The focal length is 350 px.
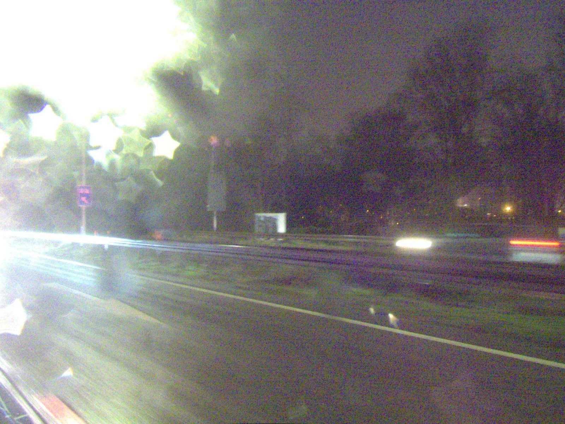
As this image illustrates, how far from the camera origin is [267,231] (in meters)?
22.8

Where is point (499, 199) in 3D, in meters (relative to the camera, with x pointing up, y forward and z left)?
(0.67, 19.40, -11.68)

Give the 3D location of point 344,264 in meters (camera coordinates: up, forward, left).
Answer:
(-0.96, 6.65, -1.16)

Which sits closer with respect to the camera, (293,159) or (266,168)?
(266,168)

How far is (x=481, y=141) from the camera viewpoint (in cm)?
2062

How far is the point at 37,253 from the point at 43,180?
3.36 meters

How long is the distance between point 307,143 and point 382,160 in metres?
7.57

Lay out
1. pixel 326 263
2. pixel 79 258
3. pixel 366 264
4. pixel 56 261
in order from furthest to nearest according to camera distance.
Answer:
pixel 79 258 → pixel 56 261 → pixel 326 263 → pixel 366 264

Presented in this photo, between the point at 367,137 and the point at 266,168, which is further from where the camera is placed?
the point at 367,137

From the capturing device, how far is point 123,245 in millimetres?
12216

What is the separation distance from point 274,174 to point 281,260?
20072 millimetres

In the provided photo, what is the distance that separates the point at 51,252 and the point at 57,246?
1504mm

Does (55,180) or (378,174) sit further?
(378,174)

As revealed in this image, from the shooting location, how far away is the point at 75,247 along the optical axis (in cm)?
1544

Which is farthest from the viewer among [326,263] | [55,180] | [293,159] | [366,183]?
[366,183]

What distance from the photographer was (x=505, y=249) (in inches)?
416

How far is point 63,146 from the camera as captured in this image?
1493 cm

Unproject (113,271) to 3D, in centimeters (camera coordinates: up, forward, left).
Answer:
(-161, 960, 469)

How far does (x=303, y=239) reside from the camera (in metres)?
20.2

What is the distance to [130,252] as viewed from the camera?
13452 millimetres

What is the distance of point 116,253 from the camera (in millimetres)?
12867

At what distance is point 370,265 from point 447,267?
1.24 meters

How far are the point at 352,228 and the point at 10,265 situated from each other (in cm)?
1742
